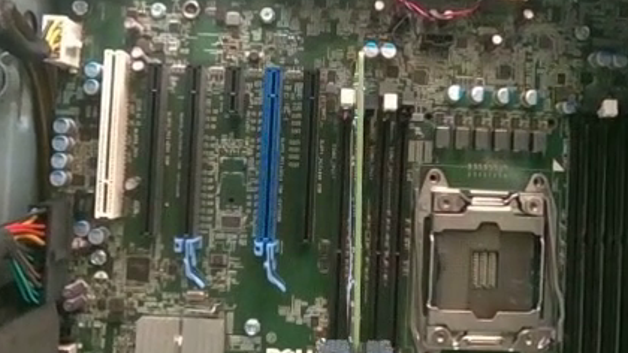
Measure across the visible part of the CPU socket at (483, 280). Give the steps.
Actual span ≈ 8.4 cm
Edges: (482, 350), (486, 190)
Span in pixels = √((486 − 482)² + (350 − 190)²) = 160 px
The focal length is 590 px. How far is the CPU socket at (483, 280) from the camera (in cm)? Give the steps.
Depth = focal length × actual span ÷ span in pixels = 590 × 8.4 ÷ 160 = 31.0 cm
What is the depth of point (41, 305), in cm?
27.6
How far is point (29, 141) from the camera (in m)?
0.302
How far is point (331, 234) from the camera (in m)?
0.312
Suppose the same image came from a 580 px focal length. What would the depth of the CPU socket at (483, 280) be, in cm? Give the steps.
Depth = focal length × actual span ÷ span in pixels = 580 × 8.4 ÷ 160 = 30.4 cm
